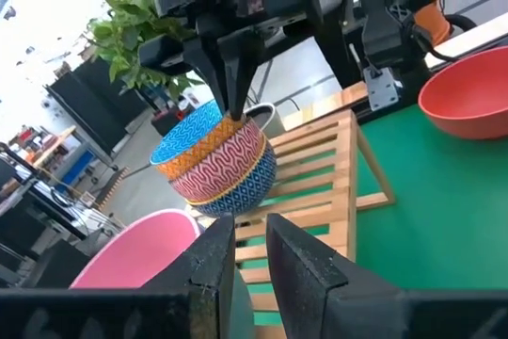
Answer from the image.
Q: What's the distance to the small bowl @ [242, 199] from the camera position? (Unit: cm)
A: 31.8 centimetres from the camera.
Q: please estimate depth for the pink bowl @ [225, 166]
(Unit: cm)
A: About 29.9 centimetres.
Q: From this photo, how wide is the pink bowl @ [225, 166]? (Unit: cm)
A: 3.8 centimetres, roughly.
Q: Measure the straight-line distance from the small bowl @ [242, 199] to the light blue bowl @ [202, 121]. (Unit: cm)
A: They're about 12.0 centimetres apart.
Q: What's the camera's distance to the light blue bowl @ [202, 121]? (Unit: cm)
A: It's roughly 38.0 centimetres from the lens.
Q: The pink bowl @ [225, 166] — how long is it? (Unit: cm)
A: Best guess, 10.5 centimetres.
